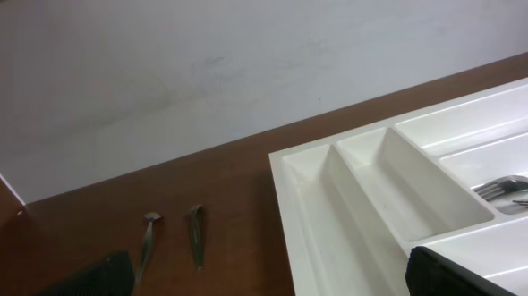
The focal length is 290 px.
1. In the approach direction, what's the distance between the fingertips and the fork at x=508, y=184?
200 millimeters.
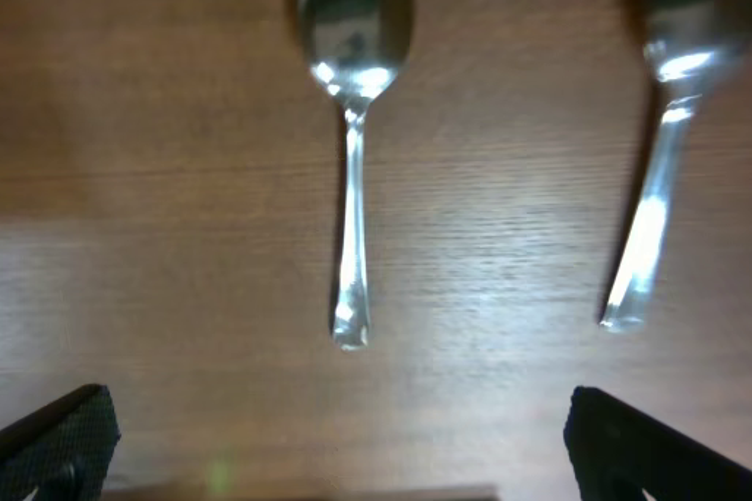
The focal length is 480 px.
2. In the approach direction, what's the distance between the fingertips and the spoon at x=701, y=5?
118 millimeters.
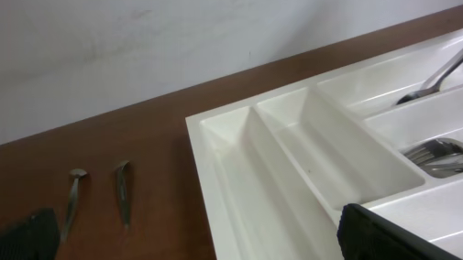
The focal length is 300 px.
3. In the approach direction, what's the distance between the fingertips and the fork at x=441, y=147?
182 millimeters.
